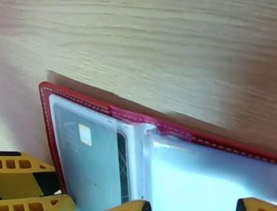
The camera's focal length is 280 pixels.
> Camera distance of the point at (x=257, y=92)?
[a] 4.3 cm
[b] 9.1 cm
b
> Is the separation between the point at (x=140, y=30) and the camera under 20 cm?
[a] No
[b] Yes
b
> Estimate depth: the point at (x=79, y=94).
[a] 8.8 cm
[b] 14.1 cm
b
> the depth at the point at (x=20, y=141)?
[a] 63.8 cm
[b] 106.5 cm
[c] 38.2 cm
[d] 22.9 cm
d
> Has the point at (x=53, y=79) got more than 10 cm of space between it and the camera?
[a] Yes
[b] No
a
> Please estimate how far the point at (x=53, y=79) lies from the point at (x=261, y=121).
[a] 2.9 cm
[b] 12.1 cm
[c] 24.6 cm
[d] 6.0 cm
b
